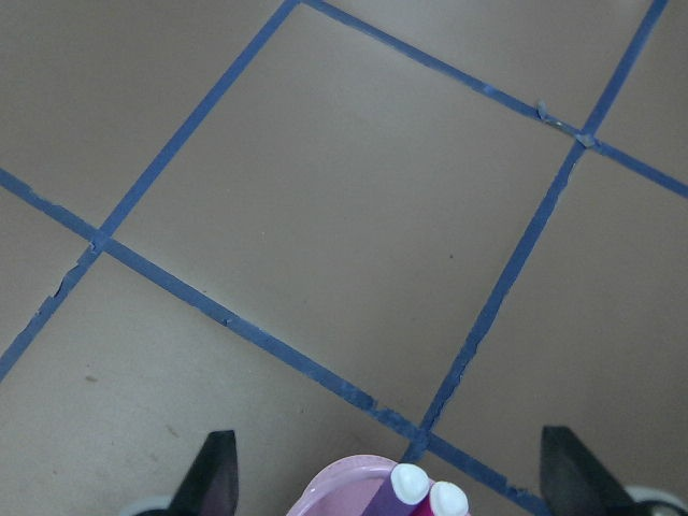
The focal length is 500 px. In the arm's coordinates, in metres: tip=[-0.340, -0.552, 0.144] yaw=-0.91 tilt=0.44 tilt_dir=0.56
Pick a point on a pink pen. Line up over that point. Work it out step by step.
Pink pen: pixel (445, 500)
Where the gripper would land: (360, 434)
Error right in the image ≈ 0.027 m
Error up in the image ≈ -0.024 m
Image right, in the arm's axes = (cos(yaw), sin(yaw)) = (cos(-0.91), sin(-0.91)) = (0.614, -0.790)
Image up, in the arm's axes = (-sin(yaw), cos(yaw)) = (0.790, 0.614)
Move = error right × image right + error up × image up = 0.027 × (0.614, -0.790) + (-0.024) × (0.790, 0.614) = (-0.002, -0.036) m
Target = tip + move = (-0.340, -0.552) + (-0.002, -0.036) = (-0.342, -0.588) m
Length of the move = √((-0.002)² + (-0.036)²) = 0.036 m
Lined up before the move (within 0.02 m)? 0.036 ≥ 0.02, so no
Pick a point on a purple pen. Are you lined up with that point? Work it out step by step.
Purple pen: pixel (404, 488)
Where the gripper would land: (360, 434)
Error right in the image ≈ 0.012 m
Error up in the image ≈ -0.019 m
Image right, in the arm's axes = (cos(yaw), sin(yaw)) = (cos(-0.91), sin(-0.91)) = (0.614, -0.790)
Image up, in the arm's axes = (-sin(yaw), cos(yaw)) = (0.790, 0.614)
Move = error right × image right + error up × image up = 0.012 × (0.614, -0.790) + (-0.019) × (0.790, 0.614) = (-0.008, -0.021) m
Target = tip + move = (-0.340, -0.552) + (-0.008, -0.021) = (-0.348, -0.573) m
Length of the move = √((-0.008)² + (-0.021)²) = 0.022 m
Lined up (within 0.02 m)? 0.022 ≥ 0.02, so no
